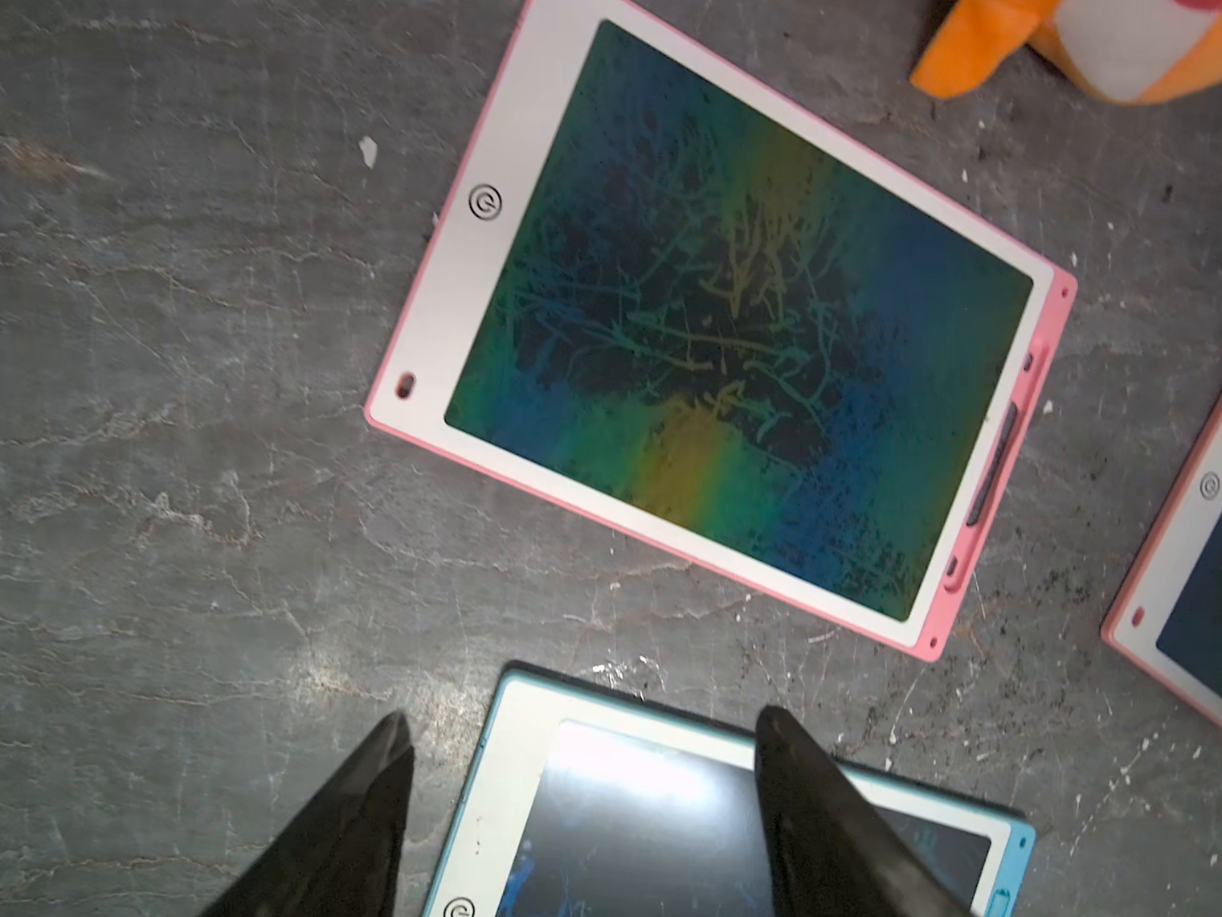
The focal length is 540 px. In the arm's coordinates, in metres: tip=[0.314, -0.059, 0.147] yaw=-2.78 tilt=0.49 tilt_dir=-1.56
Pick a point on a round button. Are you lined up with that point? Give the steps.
Round button: pixel (460, 908)
Spot straight below the gripper: (525, 574)
Offset right in the image ≈ -0.027 m
Offset up in the image ≈ -0.131 m
Image right, in the arm's axes = (cos(yaw), sin(yaw)) = (cos(-2.78), sin(-2.78)) = (-0.935, -0.354)
Image up, in the arm's axes = (-sin(yaw), cos(yaw)) = (0.354, -0.935)
Move = offset right × image right + offset up × image up = -0.027 × (-0.935, -0.354) + (-0.131) × (0.354, -0.935) = (-0.021, 0.132) m
New position = tip + move = (0.314, -0.059) + (-0.021, 0.132) = (0.293, 0.073) m
Distance to move = √((-0.021)² + 0.132²) = 0.134 m
Lined up (within 0.02 m)? 0.134 ≥ 0.02, so no
